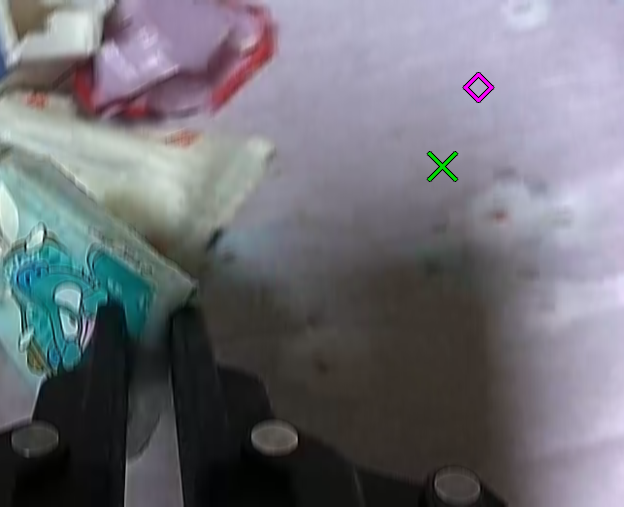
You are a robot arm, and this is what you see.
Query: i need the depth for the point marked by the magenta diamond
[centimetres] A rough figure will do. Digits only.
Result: 21
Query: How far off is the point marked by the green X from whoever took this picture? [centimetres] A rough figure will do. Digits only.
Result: 20
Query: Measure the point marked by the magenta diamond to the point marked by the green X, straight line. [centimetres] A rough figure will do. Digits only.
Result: 4
